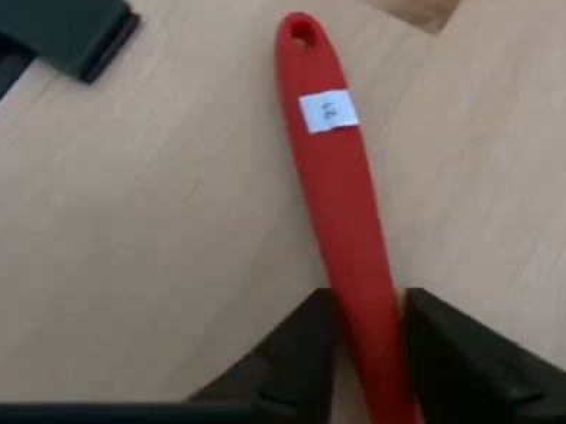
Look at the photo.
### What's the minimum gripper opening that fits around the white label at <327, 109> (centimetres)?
1.0 cm or so.

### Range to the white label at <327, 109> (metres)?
I'd say 0.096 m.

